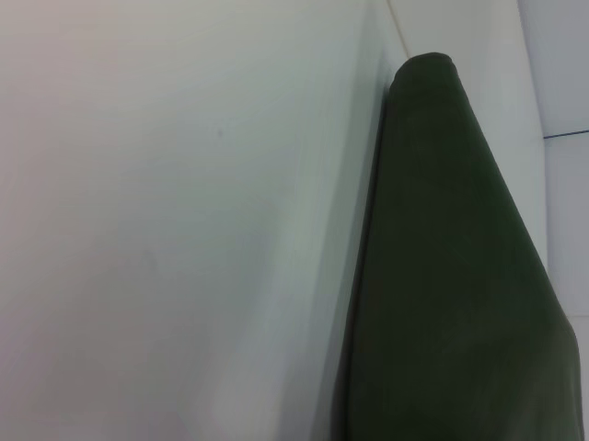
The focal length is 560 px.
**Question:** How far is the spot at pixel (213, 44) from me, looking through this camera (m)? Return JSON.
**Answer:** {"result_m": 0.163}

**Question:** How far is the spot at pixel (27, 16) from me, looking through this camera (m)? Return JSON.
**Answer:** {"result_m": 0.110}

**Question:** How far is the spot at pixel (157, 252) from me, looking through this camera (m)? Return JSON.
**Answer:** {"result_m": 0.135}

